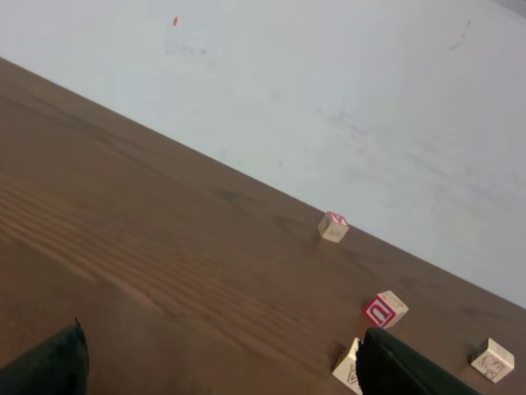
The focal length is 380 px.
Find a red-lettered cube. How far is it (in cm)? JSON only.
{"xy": [387, 310], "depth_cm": 41.3}
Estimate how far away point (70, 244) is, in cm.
33.4
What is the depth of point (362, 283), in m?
0.482
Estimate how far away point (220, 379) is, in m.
0.285
